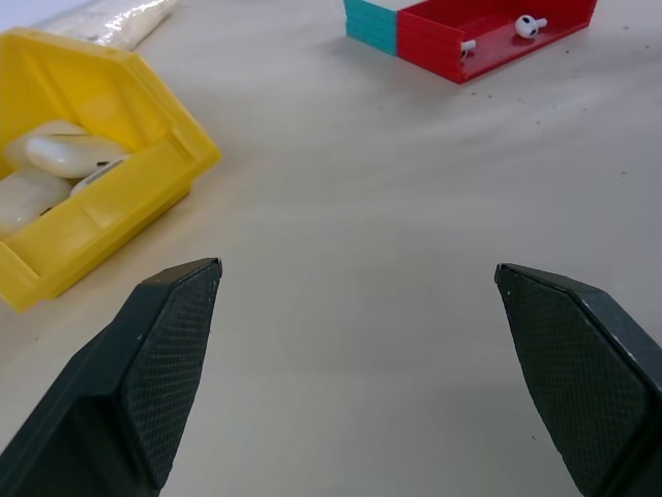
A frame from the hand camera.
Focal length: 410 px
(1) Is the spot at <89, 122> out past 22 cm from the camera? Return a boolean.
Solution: True
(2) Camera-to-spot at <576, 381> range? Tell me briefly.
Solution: Somewhere near 7.0 cm.
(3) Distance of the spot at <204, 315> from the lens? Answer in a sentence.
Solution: I'd estimate 8.9 cm.
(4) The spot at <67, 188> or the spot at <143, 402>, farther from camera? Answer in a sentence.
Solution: The spot at <67, 188> sits farther back.
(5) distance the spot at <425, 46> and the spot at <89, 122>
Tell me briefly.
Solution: Just about 26.4 cm.
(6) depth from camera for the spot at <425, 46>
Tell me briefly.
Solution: Depth: 33.0 cm.
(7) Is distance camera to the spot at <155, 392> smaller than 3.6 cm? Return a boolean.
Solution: False
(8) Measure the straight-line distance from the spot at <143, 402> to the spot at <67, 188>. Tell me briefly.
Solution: Close to 24.6 cm.
